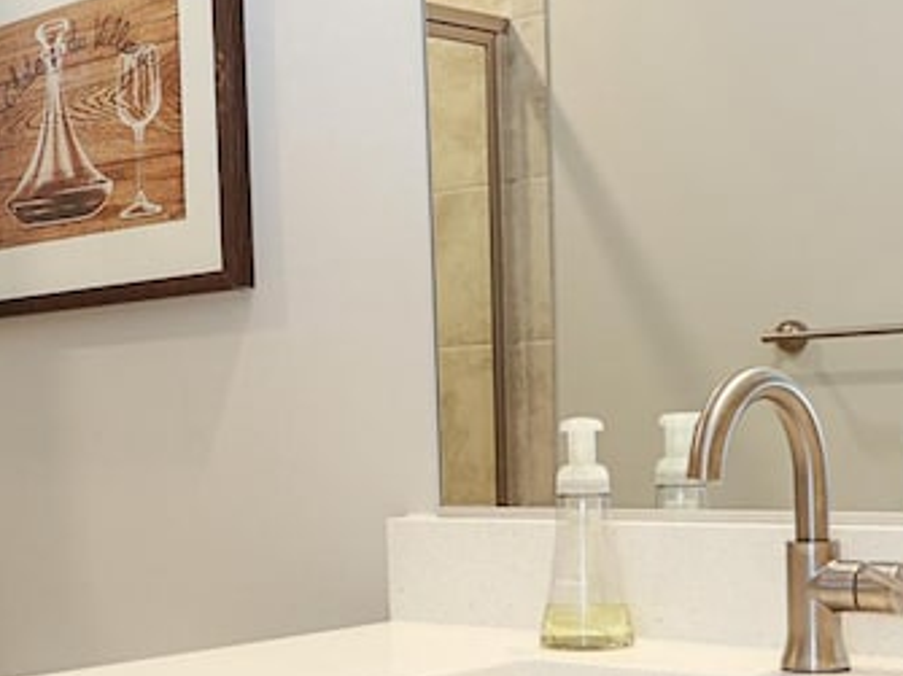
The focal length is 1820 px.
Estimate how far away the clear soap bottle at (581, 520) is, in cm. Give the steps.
Edge pixels: (587, 417), (587, 653)
Actual span ~ 18.9 cm
Span in pixels = 653 - 417 = 236 px
Depth = focal length * actual span / span in pixels = 1820 * 18.9 / 236 = 145.8 cm
